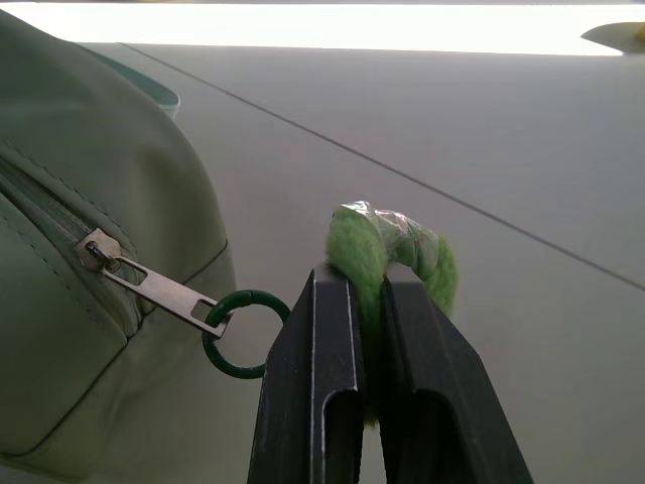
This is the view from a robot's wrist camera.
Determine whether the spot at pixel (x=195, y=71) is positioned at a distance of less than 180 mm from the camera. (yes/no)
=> No.
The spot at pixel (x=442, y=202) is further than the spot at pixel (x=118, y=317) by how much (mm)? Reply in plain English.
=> Around 157 mm deeper.
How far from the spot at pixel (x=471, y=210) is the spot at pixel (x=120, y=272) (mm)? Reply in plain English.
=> Somewhere around 225 mm.
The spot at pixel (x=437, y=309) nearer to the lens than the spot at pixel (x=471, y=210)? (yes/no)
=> Yes.
